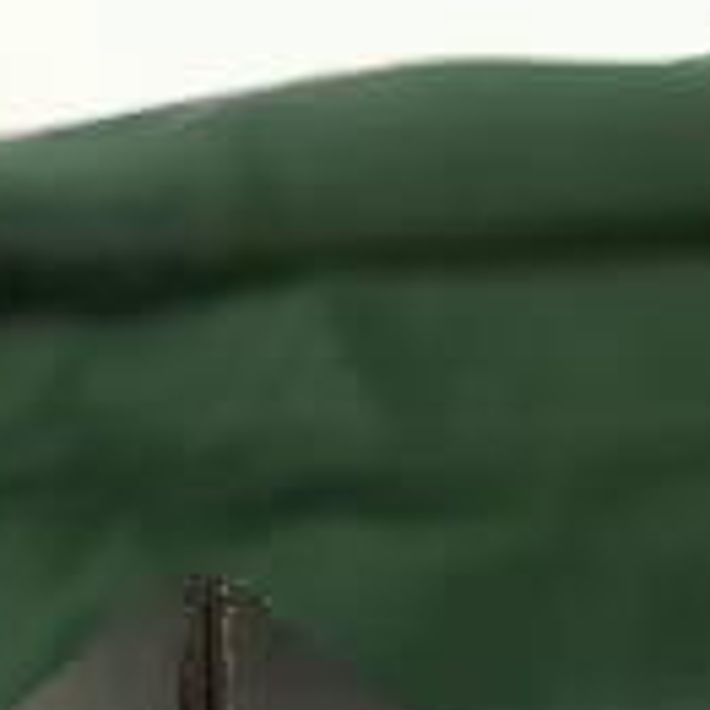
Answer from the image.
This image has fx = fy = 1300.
Is the spot at pixel 376,13 nearer the camera than the spot at pixel 62,67, or is it the reverse?
spot at pixel 62,67

